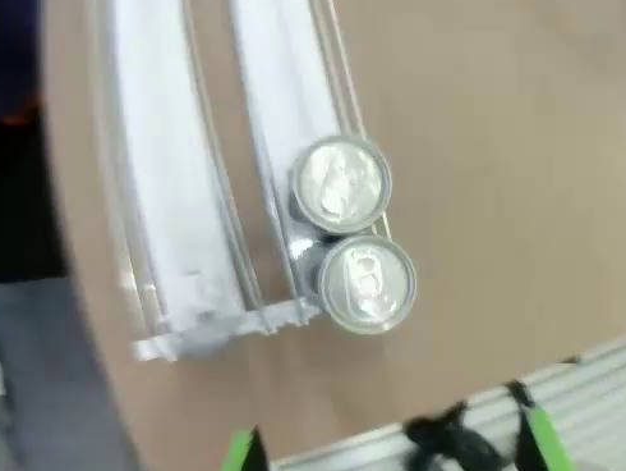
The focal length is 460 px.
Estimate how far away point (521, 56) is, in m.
0.422
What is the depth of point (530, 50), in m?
0.424
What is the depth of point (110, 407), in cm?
119.2
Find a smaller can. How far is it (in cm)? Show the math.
Pixel: (367, 278)
Edge pixels: (318, 284), (415, 284)
Size in pixels = 415 - 318 = 97 px
Actual size ≈ 5.4 cm
Depth = focal length * actual size / size in pixels = 460 * 5.4 / 97 = 25.6 cm
